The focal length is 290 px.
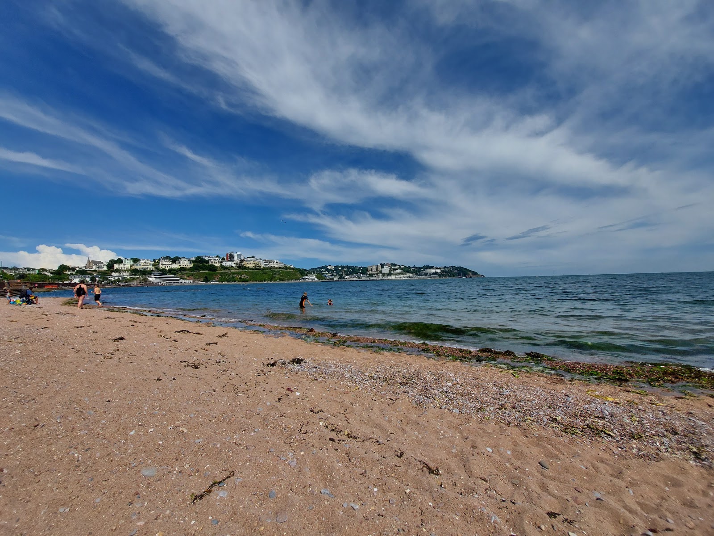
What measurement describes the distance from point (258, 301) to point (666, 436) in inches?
1617

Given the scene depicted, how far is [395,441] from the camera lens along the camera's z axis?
16.1 ft

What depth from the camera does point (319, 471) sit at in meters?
4.04

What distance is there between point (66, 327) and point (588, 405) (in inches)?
772

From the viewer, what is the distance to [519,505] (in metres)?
3.67

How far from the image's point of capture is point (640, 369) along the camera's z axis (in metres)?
9.73

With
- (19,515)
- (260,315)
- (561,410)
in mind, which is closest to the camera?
(19,515)

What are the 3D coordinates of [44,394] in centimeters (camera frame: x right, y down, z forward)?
(-587, 237, 539)

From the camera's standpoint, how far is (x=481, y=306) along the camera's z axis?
28625 millimetres

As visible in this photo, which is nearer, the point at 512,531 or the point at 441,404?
the point at 512,531

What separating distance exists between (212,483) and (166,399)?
9.62ft

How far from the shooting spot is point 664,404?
6.82 metres

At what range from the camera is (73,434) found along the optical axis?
4297mm

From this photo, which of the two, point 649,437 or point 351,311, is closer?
point 649,437

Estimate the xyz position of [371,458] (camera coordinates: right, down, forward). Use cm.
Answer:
(23, 294, 441)

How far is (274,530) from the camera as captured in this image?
3055mm

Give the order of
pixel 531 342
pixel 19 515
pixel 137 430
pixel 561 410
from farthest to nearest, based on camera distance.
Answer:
1. pixel 531 342
2. pixel 561 410
3. pixel 137 430
4. pixel 19 515

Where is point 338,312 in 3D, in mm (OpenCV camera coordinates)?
(-1694, 4062, 26234)

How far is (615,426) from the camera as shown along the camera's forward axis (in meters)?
5.61

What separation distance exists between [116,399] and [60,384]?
159cm

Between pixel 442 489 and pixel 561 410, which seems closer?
pixel 442 489

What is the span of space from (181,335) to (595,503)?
47.5ft

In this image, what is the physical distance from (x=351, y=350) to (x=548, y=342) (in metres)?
9.55
